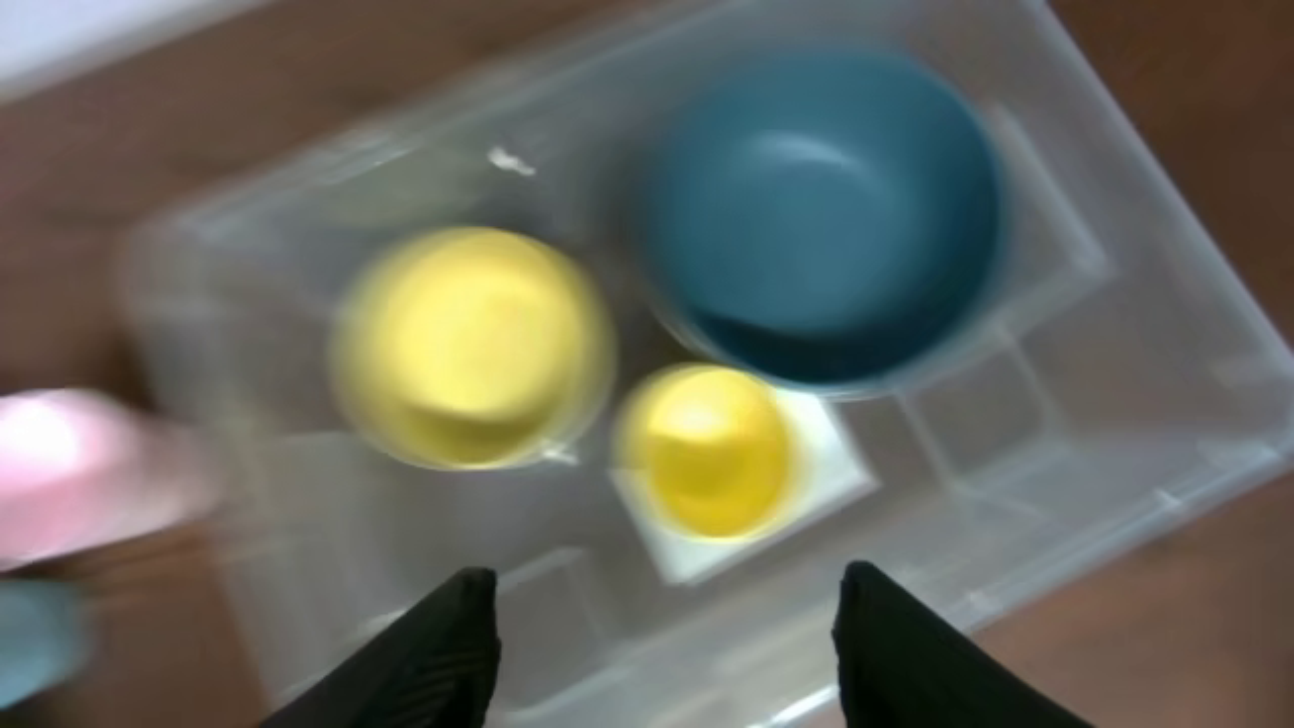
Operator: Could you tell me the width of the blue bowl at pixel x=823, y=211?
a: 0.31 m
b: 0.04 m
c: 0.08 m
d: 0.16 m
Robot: d
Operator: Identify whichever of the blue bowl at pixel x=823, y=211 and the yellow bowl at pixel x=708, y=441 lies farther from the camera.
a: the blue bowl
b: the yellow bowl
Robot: a
